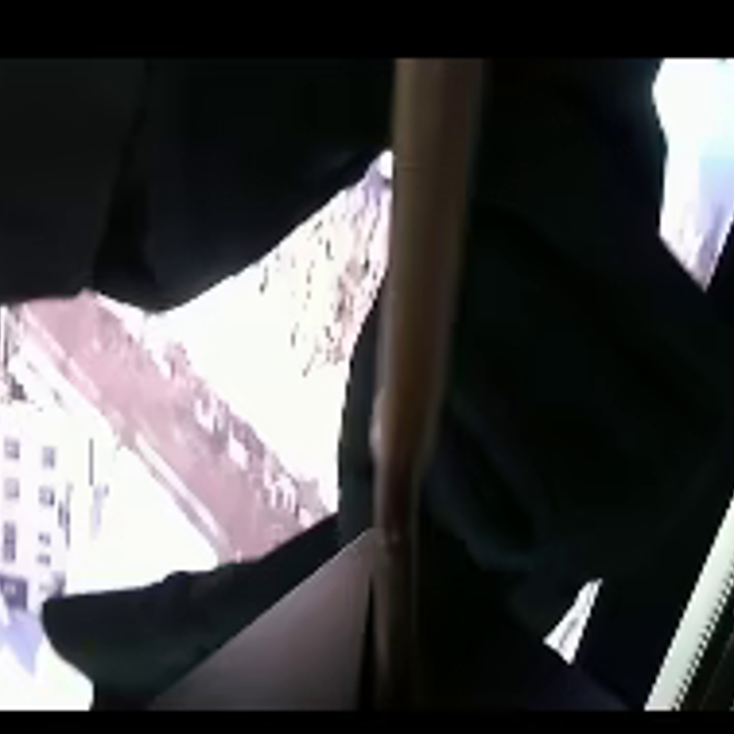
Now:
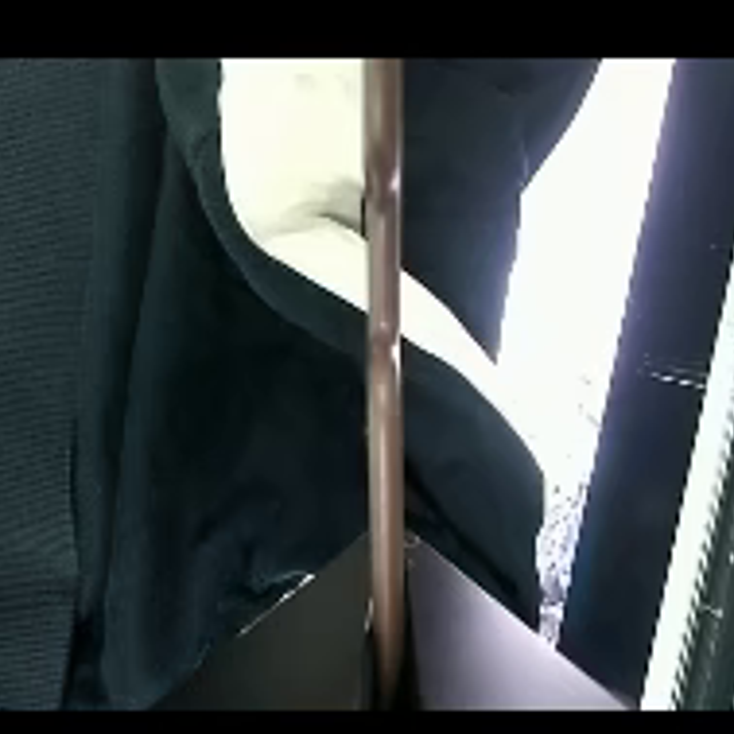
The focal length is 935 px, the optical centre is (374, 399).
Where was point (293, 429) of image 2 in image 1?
out of view
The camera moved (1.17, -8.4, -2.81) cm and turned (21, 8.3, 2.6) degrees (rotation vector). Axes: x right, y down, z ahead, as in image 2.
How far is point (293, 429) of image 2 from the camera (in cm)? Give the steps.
Match in image 1: out of view, so can't triangulate
Depth ~ 26.1 cm
